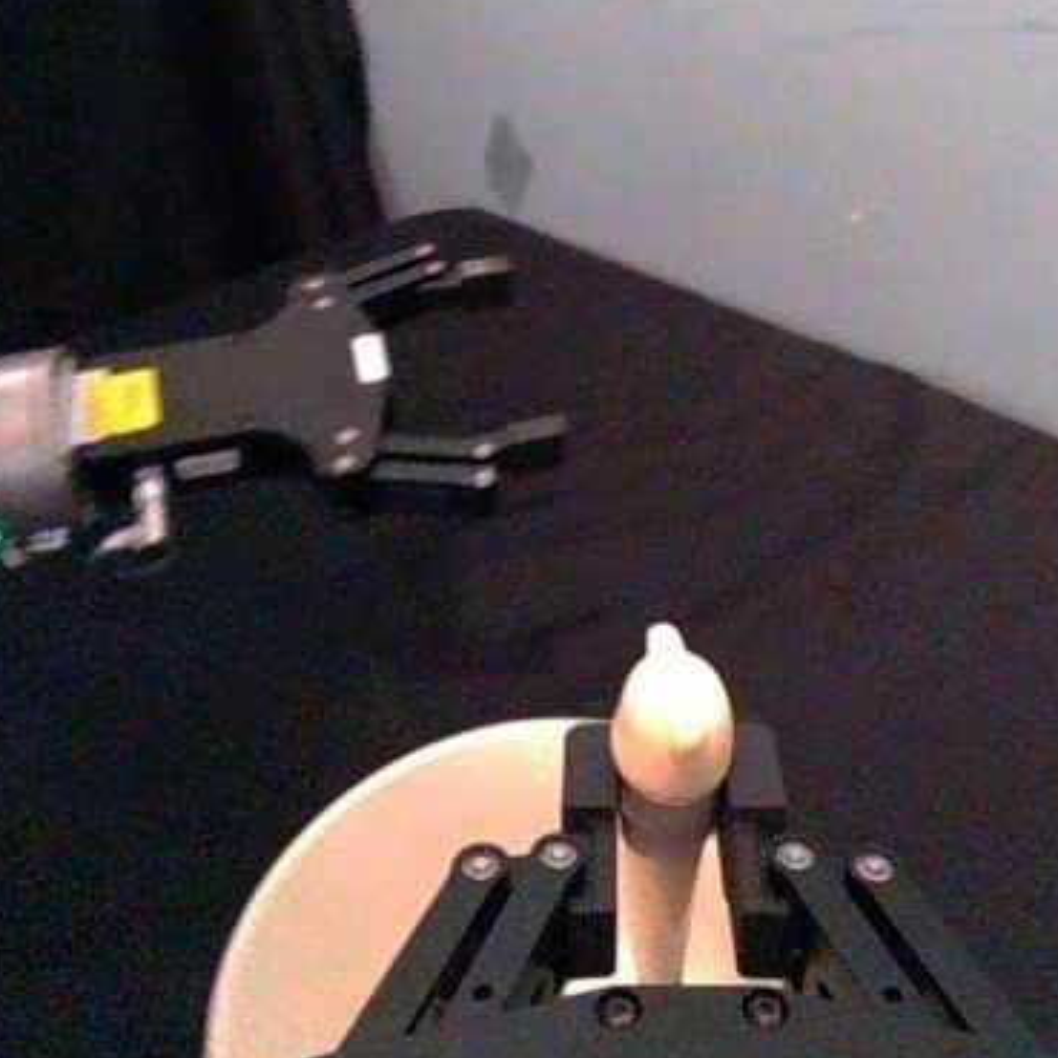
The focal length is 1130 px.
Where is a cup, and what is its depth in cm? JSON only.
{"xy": [313, 918], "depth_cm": 27.5}
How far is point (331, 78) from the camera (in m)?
0.939
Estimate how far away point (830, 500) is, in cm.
48.7
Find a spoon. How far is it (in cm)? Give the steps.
Location: (672, 738)
Opposite edges: (620, 802), (715, 802)
Apparent size = 715 - 620 = 95 px
Real size ≈ 1.2 cm
Depth = focal length * real size / apparent size = 1130 * 1.2 / 95 = 14.3 cm
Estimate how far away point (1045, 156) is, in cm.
46.3
